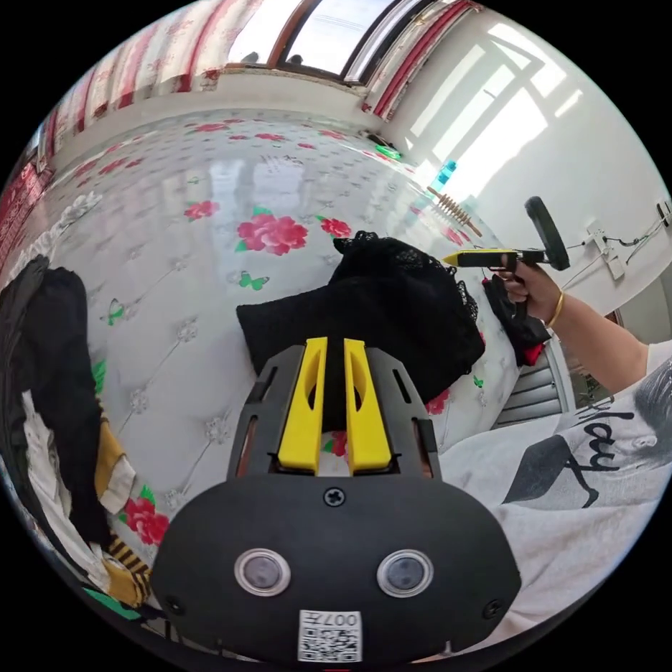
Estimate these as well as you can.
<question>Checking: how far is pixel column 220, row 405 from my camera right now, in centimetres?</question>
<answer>21.8</answer>
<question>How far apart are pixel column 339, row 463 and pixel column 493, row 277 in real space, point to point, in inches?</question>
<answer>29.4</answer>
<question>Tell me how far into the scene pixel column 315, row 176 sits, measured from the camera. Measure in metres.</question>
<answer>0.535</answer>
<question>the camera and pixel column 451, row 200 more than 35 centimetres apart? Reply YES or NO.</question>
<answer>YES</answer>
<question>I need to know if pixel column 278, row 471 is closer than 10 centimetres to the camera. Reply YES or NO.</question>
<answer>YES</answer>
